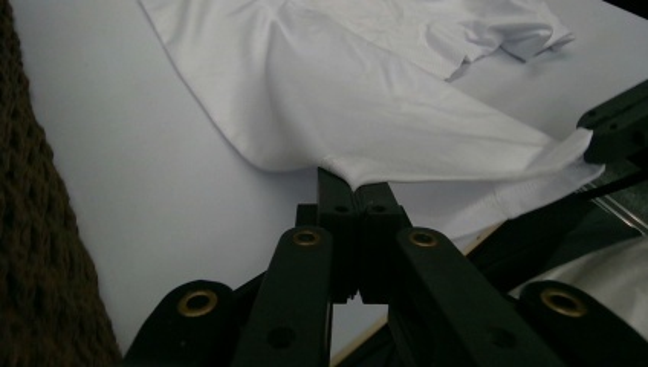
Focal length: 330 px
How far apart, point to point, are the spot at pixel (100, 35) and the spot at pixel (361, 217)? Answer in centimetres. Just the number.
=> 30.1
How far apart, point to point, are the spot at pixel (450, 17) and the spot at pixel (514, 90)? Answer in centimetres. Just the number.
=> 10.7
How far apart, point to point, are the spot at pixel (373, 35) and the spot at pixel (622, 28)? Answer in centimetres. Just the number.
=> 30.7
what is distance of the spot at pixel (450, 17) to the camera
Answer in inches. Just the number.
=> 13.2
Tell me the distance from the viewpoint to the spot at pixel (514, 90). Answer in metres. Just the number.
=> 0.287
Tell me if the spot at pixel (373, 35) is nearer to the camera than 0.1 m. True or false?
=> False.
